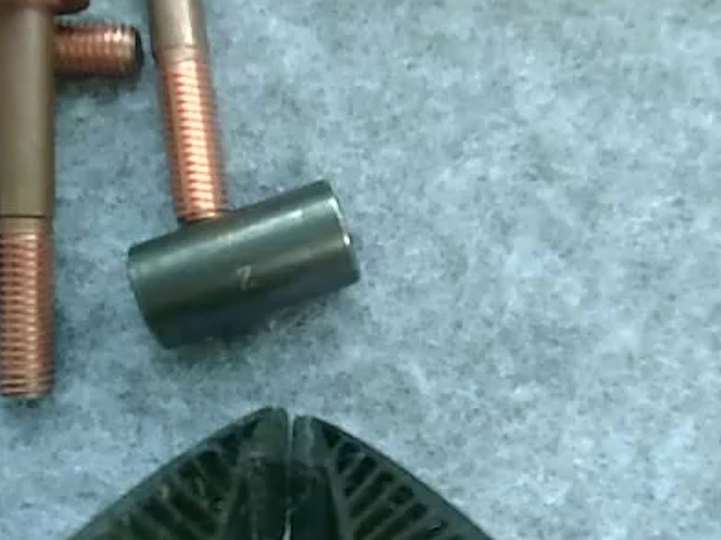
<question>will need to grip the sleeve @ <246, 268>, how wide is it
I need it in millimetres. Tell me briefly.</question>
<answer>Side to side, the width of the sleeve @ <246, 268> is about 17 mm.</answer>
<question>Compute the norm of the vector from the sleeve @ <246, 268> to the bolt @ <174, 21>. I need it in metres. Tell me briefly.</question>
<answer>A string stretched from the sleeve @ <246, 268> to the bolt @ <174, 21> would measure 0.047 m.</answer>
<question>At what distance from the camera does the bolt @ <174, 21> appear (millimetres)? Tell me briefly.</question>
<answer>The bolt @ <174, 21> appears at a camera distance of 142 mm.</answer>
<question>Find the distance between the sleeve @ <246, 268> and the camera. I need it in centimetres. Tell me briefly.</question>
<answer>The sleeve @ <246, 268> is at a depth of 12.9 cm.</answer>
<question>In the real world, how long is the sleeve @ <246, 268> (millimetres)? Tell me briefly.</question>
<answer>The actual length of the sleeve @ <246, 268> is close to 35 mm.</answer>
